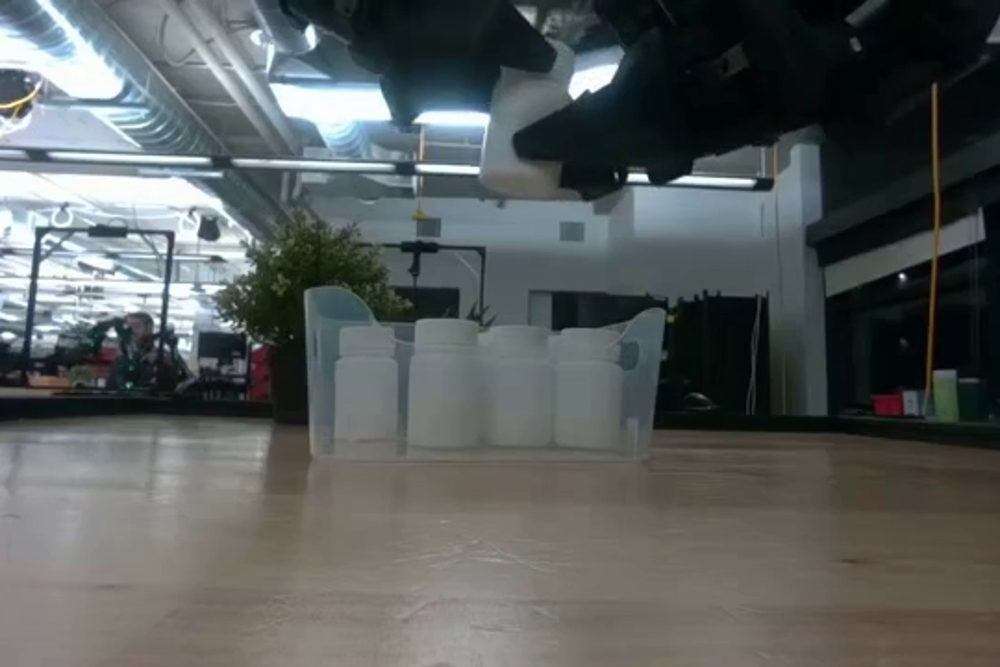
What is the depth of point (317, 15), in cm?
30.9
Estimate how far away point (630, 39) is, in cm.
33.7
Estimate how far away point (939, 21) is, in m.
0.32
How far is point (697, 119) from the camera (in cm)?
27.4
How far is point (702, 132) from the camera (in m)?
0.28
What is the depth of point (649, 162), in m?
0.29
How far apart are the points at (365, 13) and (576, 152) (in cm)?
12.6
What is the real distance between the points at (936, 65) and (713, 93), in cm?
15.1
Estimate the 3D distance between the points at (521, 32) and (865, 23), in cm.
21.6
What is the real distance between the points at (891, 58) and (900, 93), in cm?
2.9
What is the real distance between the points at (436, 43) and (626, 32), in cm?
12.2
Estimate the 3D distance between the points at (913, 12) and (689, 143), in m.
0.16
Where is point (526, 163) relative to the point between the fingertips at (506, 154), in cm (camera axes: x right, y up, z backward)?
1.2, 0.1, -2.0
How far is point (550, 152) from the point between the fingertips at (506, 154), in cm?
2.8
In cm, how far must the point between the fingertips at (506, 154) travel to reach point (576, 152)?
3.8
